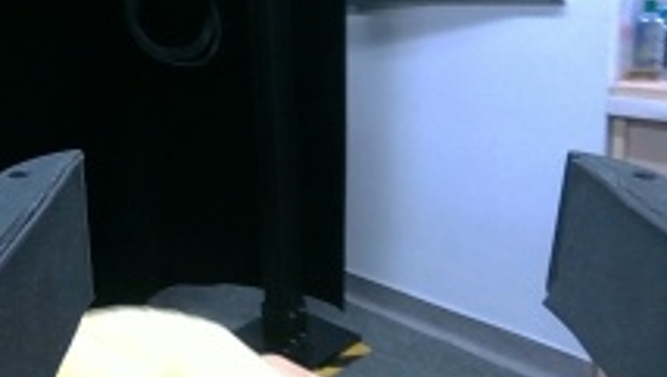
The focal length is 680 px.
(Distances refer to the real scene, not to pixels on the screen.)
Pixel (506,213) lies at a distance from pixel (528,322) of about 285 millimetres.
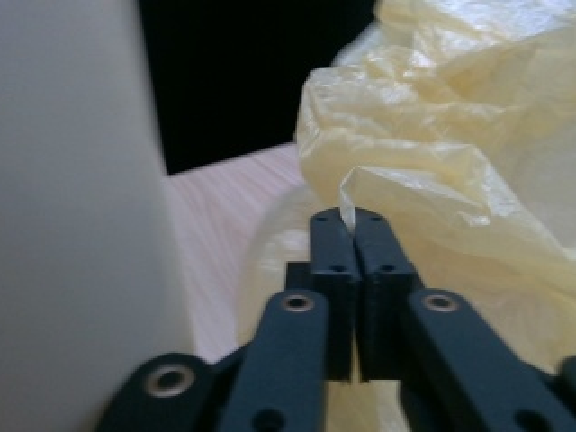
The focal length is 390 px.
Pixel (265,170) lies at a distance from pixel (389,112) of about 363 millimetres.
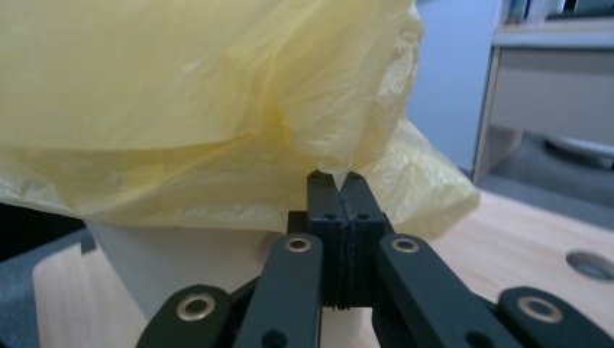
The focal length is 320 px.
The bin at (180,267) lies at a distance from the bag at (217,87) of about 97 millimetres.
